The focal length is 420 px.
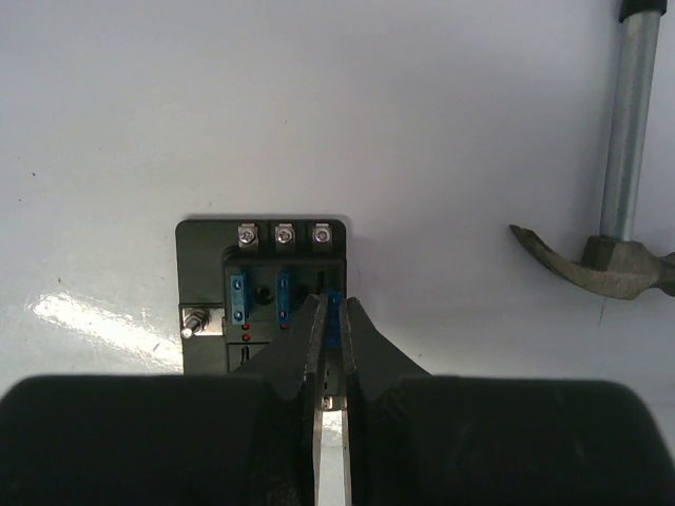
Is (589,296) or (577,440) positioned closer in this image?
(577,440)

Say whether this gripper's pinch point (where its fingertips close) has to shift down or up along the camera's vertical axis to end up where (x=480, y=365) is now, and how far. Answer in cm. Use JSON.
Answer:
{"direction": "down", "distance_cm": 3.3}

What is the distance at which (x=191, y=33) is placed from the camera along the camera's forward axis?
163mm

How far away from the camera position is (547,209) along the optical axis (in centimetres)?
18.0

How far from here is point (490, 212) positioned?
179 millimetres

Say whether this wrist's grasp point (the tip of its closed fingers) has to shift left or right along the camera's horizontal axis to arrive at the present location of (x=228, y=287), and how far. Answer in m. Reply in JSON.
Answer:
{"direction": "left", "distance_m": 0.037}

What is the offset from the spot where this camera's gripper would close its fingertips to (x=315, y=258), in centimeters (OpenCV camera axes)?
(-0.4, -1.7, 1.0)

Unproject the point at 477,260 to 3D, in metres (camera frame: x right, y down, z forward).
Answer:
(0.060, 0.002, 0.182)

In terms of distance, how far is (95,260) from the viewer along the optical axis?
0.578 ft

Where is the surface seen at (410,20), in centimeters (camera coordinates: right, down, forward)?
(2.8, -9.5, 16.6)

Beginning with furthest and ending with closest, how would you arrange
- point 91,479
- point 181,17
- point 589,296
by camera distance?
point 589,296 → point 181,17 → point 91,479

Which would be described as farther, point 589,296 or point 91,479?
point 589,296

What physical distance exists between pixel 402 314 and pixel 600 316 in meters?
0.092

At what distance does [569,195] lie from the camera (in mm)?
179

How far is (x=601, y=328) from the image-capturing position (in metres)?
0.189

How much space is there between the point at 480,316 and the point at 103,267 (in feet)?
0.546

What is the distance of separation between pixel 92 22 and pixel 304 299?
138mm

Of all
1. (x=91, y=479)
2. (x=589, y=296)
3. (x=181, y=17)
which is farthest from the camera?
(x=589, y=296)

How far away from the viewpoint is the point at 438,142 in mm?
174

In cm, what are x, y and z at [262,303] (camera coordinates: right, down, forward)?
(-3.1, 1.9, 16.2)

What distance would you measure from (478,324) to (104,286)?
165 mm

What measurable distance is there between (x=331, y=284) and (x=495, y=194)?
0.081 meters

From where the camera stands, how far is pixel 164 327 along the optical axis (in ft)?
0.597

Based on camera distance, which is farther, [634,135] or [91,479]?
[634,135]

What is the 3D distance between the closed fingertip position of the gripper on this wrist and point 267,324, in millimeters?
29

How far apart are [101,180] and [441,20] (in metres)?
0.154

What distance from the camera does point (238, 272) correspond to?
15.7cm
